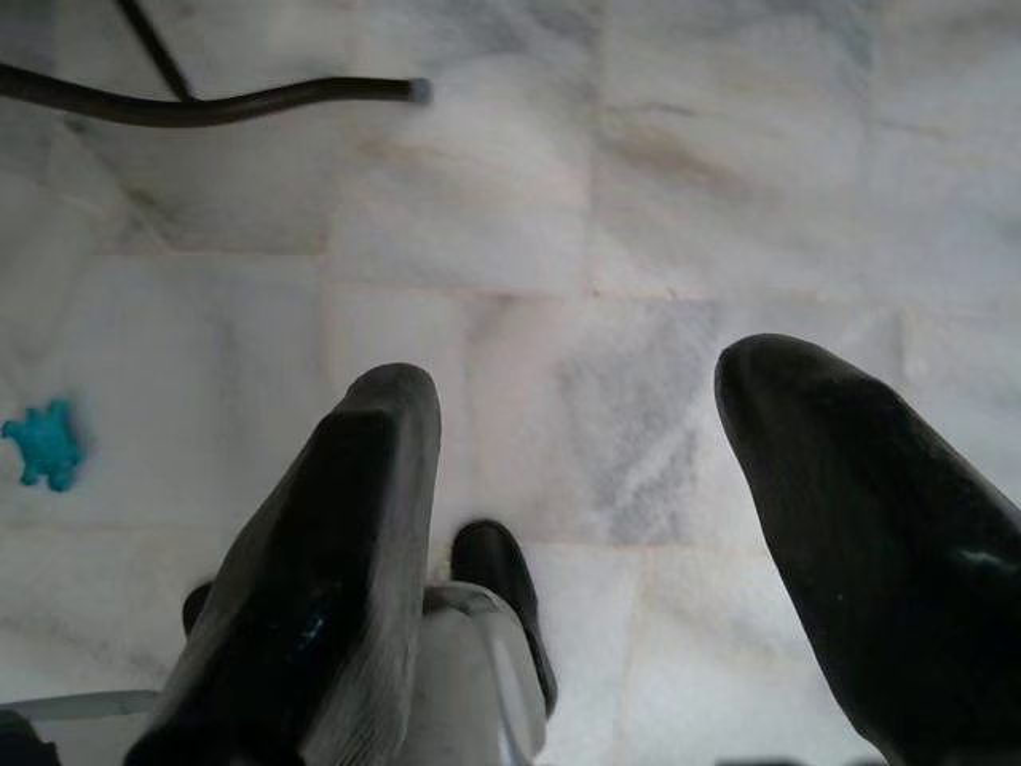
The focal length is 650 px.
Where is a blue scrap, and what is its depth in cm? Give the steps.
Location: (43, 442)
Opposite edges: (32, 407), (62, 491)
Size in pixels = sqrt((62 - 32)**2 + (491 - 407)**2) = 89 px
Real size ~ 9.3 cm
Depth = focal length * real size / size in pixels = 650 * 9.3 / 89 = 67.9 cm
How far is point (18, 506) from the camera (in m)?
0.66
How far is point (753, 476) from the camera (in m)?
0.09
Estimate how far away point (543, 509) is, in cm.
64.3
